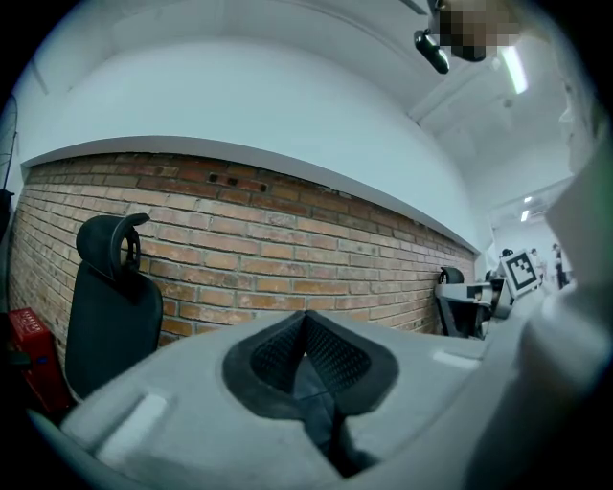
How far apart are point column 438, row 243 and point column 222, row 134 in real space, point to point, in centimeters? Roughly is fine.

Approximately 150 centimeters.

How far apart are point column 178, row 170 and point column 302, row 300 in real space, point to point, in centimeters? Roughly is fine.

Approximately 67 centimeters.

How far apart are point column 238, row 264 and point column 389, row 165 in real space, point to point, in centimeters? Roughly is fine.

Approximately 80 centimeters.

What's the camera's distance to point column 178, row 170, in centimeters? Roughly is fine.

Close to 41 centimeters.

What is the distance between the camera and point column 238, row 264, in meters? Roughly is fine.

0.44 meters, roughly.

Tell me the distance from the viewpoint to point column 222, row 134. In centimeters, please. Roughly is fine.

Close to 35 centimeters.

